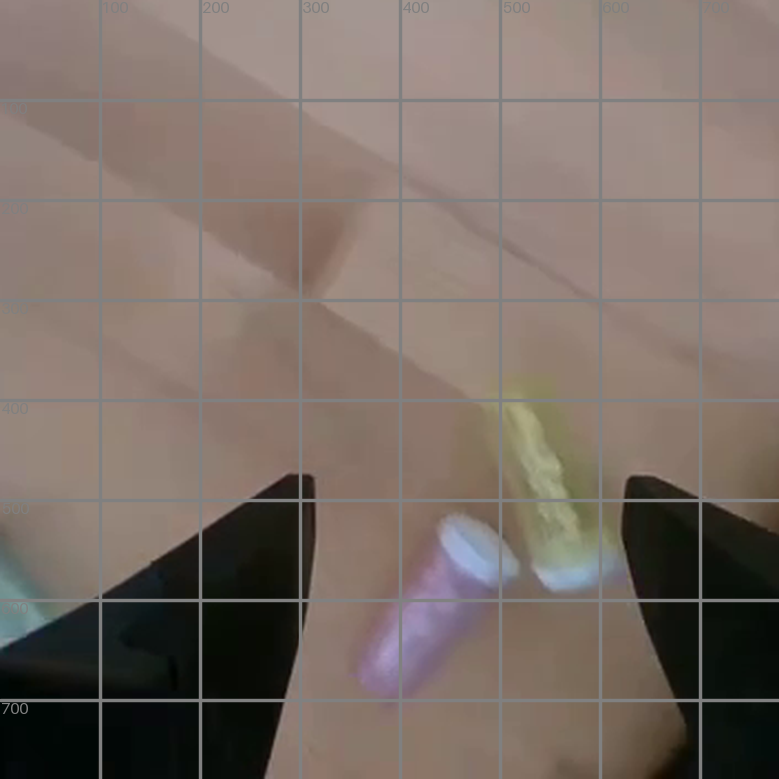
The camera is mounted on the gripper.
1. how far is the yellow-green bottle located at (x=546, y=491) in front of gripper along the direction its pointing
~5 inches
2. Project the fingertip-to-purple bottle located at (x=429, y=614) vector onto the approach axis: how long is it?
~4 inches
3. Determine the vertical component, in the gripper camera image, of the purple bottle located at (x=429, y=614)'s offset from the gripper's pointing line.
4 inches down
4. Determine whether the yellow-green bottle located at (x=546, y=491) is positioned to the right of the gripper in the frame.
Yes
